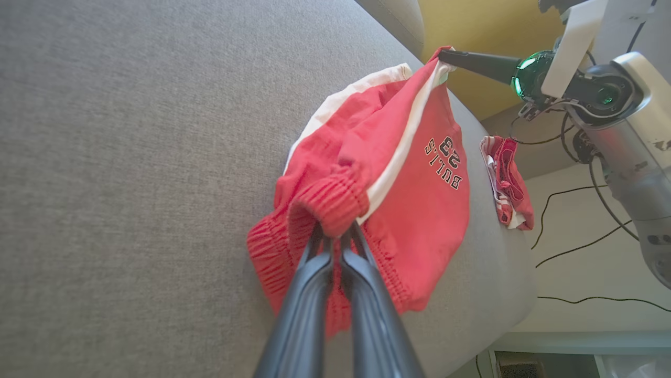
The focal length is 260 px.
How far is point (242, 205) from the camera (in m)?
0.14
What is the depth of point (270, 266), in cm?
12.4
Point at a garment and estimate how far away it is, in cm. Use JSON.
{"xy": [506, 189], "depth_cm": 45.5}
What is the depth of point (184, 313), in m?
0.11
